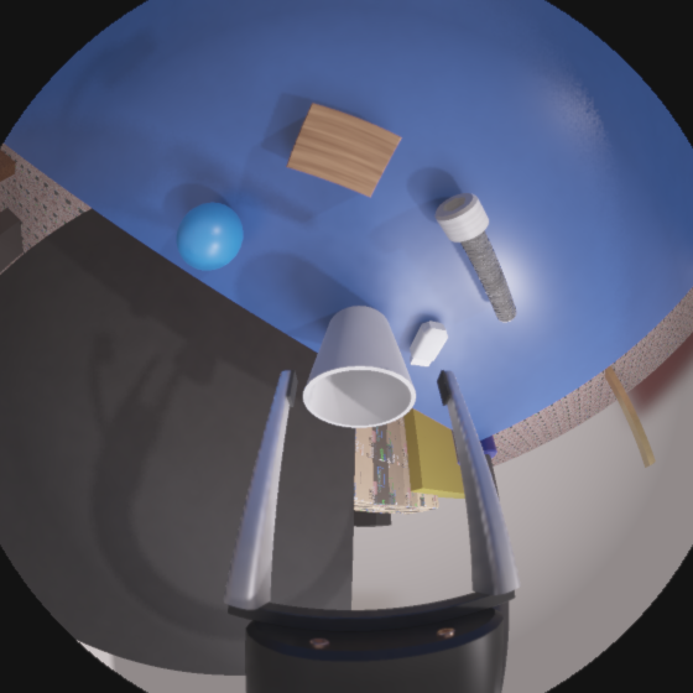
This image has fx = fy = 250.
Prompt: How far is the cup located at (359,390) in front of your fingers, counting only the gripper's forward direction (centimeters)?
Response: 5 centimeters.

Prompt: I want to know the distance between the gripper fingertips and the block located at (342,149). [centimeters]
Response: 12 centimeters.

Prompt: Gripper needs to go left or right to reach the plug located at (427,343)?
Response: Right.

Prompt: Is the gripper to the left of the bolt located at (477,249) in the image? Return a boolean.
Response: True

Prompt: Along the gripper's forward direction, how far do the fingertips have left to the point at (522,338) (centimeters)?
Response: 9 centimeters.

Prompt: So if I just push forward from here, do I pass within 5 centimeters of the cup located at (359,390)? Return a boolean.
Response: False

